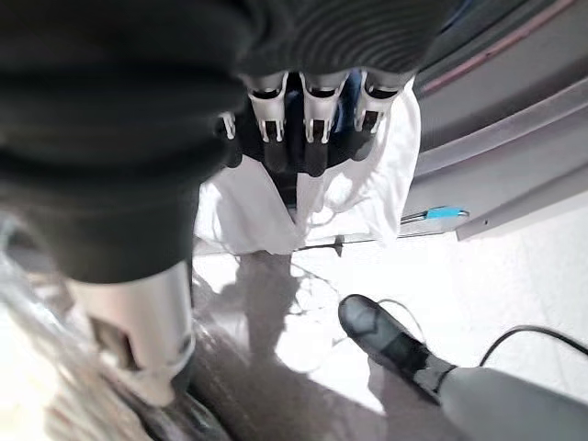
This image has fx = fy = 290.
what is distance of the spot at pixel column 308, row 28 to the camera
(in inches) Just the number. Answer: 2.3
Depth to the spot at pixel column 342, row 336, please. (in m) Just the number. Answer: 0.591
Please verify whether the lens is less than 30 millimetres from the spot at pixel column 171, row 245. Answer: No.
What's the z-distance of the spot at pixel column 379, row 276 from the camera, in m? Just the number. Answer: 0.610
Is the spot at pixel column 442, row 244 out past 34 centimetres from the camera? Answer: Yes.
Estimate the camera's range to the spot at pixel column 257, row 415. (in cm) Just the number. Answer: 56.9
